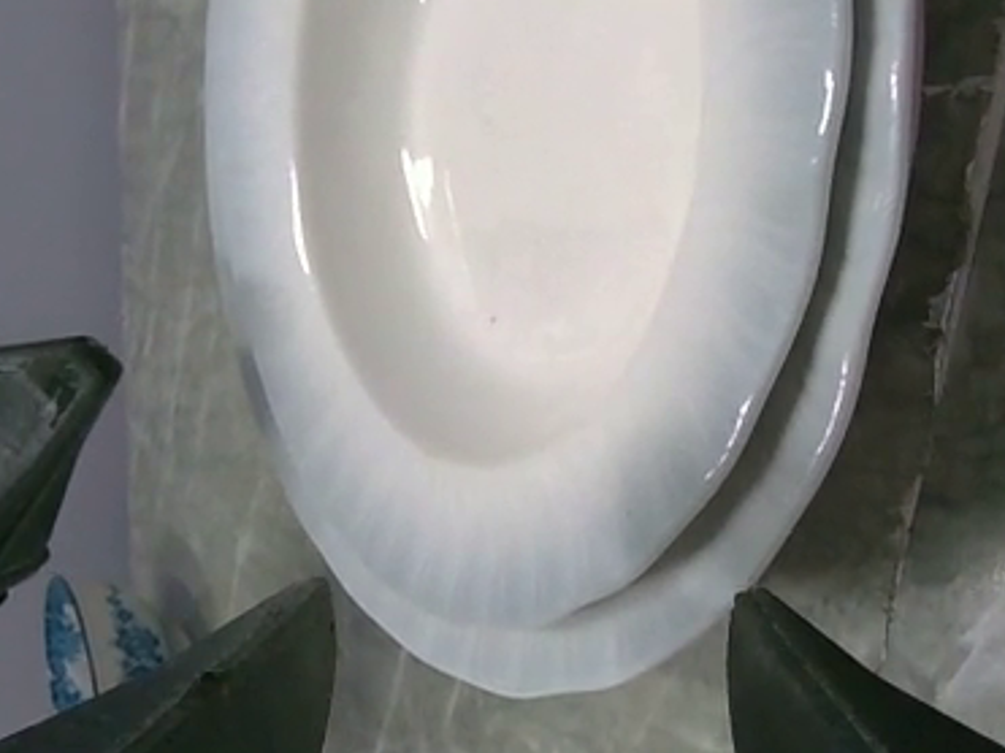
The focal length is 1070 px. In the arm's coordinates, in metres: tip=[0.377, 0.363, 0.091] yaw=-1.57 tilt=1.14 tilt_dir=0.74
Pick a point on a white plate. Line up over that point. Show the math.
White plate: at (526, 79)
Where the gripper would land: (686, 586)
Offset right in the image ≈ -0.071 m
Offset up in the image ≈ 0.091 m
Image right, in the arm's axes = (cos(yaw), sin(yaw)) = (cos(-1.57), sin(-1.57)) = (0.001, -1.000)
Image up, in the arm's axes = (-sin(yaw), cos(yaw)) = (1.000, 0.001)
Move = offset right × image right + offset up × image up = -0.071 × (0.001, -1.000) + 0.091 × (1.000, 0.001) = (0.091, 0.071) m
New position = tip + move = (0.377, 0.363) + (0.091, 0.071) = (0.468, 0.434) m
Distance to move = √(0.091² + 0.071²) = 0.115 m
Lined up before moving (within 0.02 m)? 0.115 ≥ 0.02, so no
